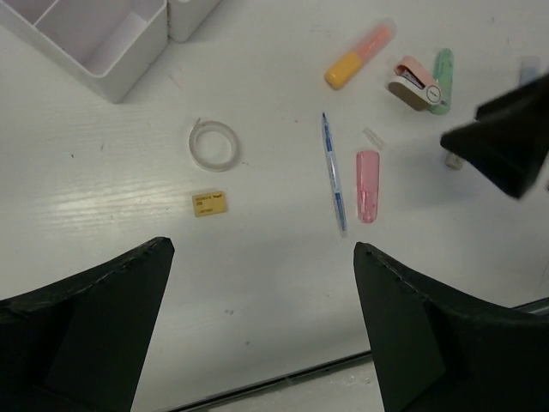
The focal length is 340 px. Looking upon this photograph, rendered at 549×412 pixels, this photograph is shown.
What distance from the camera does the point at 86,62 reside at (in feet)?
1.06

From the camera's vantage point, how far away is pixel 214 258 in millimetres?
357

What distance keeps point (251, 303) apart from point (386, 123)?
26.9 centimetres

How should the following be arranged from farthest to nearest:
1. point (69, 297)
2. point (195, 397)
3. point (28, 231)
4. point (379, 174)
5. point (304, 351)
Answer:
point (379, 174)
point (304, 351)
point (195, 397)
point (28, 231)
point (69, 297)

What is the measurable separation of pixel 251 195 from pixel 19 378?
309 millimetres

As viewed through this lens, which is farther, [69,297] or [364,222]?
[364,222]

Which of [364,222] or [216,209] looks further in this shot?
[364,222]

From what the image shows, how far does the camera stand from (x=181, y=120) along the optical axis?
35.0 centimetres

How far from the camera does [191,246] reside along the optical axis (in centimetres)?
35.1

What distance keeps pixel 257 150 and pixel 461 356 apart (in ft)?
1.07

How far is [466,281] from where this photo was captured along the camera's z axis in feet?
1.45

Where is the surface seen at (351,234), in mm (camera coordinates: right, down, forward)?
(91, 30, 399)

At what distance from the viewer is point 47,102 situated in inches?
12.50

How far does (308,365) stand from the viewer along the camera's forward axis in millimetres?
384

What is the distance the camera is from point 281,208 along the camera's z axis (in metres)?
0.38

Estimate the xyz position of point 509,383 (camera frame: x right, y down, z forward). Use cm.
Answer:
(3.9, 2.9, 5.6)

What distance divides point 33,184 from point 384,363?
0.34m

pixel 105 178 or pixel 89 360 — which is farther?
pixel 105 178

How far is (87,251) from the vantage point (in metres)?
0.33

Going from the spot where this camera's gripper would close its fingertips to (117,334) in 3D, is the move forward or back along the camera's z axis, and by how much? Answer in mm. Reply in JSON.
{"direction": "back", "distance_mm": 48}

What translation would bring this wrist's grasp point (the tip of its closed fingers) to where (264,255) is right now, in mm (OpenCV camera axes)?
(-5, 34, 222)

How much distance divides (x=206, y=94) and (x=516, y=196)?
11.67 inches

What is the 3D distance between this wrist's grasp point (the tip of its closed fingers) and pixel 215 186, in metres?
0.22

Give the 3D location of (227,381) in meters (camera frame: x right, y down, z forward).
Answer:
(-0.050, 0.185, 0.359)

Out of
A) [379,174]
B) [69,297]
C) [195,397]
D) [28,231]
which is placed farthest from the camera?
[379,174]

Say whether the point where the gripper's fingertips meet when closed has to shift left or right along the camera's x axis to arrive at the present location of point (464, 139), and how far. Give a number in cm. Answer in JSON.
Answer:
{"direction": "right", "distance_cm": 15.7}

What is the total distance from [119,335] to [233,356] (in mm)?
285
